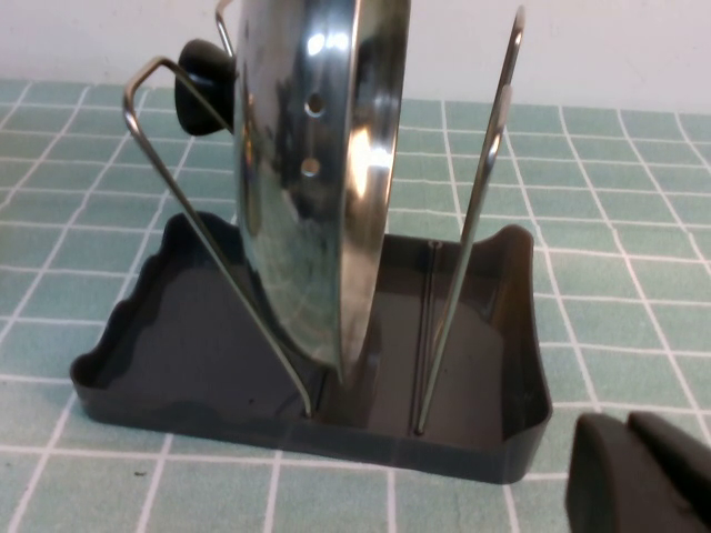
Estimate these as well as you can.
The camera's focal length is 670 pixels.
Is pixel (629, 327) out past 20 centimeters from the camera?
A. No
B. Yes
B
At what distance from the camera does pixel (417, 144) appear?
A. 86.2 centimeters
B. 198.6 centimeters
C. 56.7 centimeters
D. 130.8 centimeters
C
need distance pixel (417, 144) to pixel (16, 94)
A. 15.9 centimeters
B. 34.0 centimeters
B
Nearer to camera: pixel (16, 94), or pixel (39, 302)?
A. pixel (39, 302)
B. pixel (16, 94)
A
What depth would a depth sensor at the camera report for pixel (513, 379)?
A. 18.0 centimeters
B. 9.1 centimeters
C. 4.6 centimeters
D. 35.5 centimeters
D
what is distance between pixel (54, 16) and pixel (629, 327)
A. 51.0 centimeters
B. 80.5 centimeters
A
